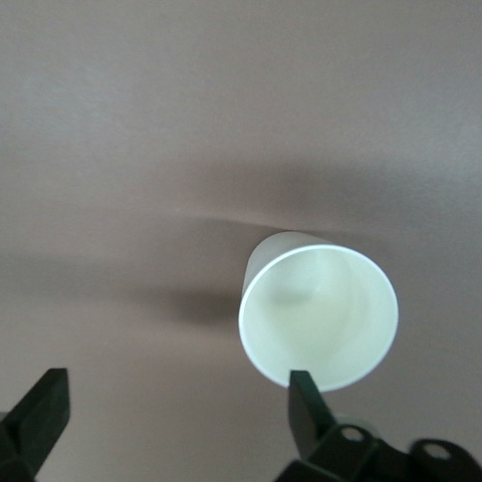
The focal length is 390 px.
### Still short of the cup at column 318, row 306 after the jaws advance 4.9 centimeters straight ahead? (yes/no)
yes

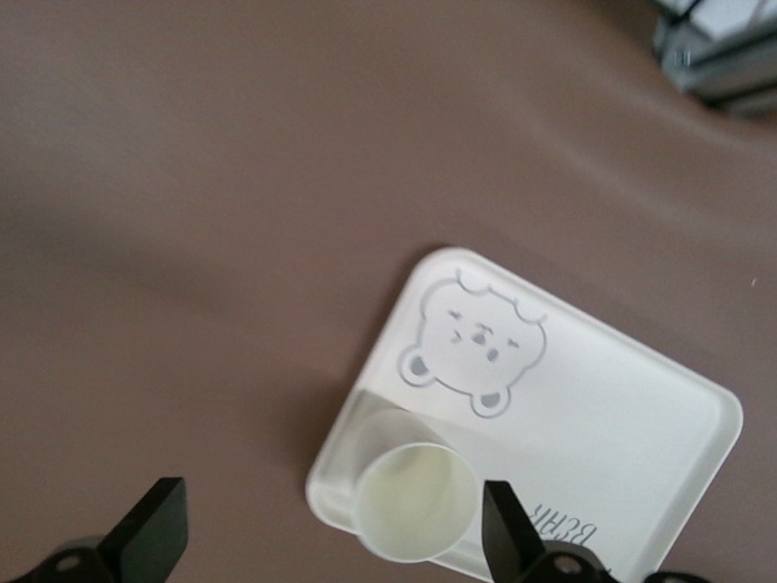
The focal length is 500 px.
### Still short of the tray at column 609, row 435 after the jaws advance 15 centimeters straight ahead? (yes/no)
yes

